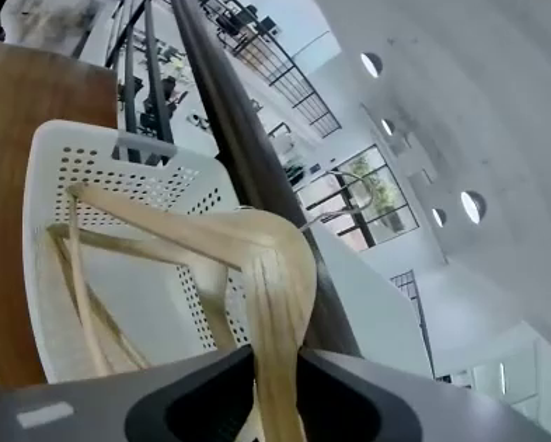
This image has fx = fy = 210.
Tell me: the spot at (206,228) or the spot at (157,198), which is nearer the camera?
The spot at (206,228).

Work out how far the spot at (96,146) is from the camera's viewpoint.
Around 203 mm.

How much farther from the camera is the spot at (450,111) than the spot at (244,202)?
Around 3025 mm.

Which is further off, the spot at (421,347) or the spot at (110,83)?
The spot at (421,347).

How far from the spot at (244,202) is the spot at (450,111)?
Around 5202 mm.

